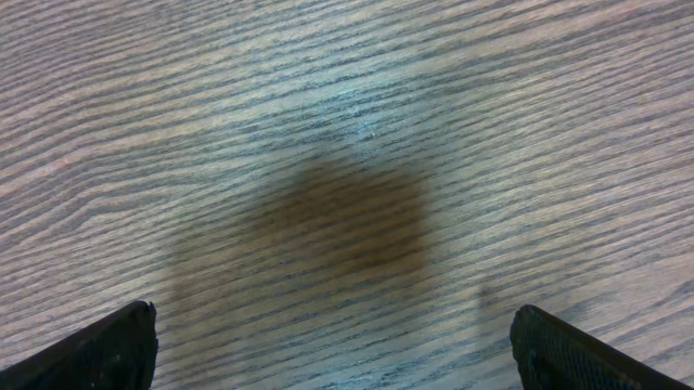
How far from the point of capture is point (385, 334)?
12.1 centimetres

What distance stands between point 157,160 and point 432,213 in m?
0.10

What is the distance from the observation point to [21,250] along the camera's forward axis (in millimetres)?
121

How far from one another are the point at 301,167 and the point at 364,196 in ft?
0.08

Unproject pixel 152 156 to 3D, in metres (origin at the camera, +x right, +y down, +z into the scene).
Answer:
(-0.066, -0.013, 0.120)

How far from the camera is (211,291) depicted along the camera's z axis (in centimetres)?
12.1

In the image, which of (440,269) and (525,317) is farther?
(440,269)

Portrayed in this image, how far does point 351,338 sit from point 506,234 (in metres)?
0.06

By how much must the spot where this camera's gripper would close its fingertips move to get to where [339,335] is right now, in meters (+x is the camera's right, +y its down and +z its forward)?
(-0.001, 0.014, 0.026)

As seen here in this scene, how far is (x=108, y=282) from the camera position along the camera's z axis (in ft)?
0.40

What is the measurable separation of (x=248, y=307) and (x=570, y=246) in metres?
0.11

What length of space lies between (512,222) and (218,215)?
10.0 centimetres

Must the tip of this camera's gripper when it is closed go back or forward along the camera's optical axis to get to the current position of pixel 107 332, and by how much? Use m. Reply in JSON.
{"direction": "back", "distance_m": 0.019}

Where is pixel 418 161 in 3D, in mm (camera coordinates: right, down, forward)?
(25, -11, 119)

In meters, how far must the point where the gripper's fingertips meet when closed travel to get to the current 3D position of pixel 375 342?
0.03

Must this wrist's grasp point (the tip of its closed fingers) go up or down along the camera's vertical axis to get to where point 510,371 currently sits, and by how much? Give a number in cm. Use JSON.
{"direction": "down", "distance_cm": 2.6}

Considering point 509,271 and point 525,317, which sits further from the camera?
point 509,271

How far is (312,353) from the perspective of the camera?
0.12 meters

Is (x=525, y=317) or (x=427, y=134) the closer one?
(x=525, y=317)

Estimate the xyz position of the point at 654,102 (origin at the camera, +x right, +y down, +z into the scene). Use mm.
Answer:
(104, -31, 117)

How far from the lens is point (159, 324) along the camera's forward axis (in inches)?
4.79

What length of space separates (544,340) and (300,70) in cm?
10.4

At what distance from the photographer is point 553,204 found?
11.8 cm

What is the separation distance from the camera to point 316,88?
0.389ft

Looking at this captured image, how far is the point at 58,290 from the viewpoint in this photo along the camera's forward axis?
0.400 feet
